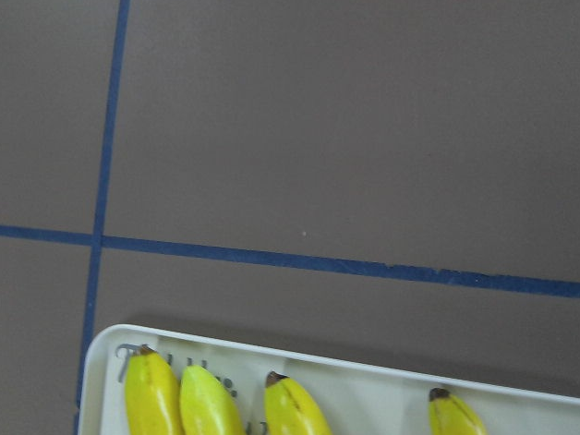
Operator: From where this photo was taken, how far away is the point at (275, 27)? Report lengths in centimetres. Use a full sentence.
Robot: In camera coordinates, the point at (275, 27) has a depth of 33.5 cm.
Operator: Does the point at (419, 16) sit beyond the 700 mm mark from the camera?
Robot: No
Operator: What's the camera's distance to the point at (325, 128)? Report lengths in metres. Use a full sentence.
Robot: The camera sees the point at (325, 128) at a depth of 0.318 m.
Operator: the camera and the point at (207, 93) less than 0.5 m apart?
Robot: Yes
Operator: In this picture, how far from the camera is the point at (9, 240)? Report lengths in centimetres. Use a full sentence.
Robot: From the viewpoint of this photo, the point at (9, 240) is 38.1 cm away.
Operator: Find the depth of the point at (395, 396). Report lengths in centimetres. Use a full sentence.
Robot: The range from the camera to the point at (395, 396) is 28.9 cm.
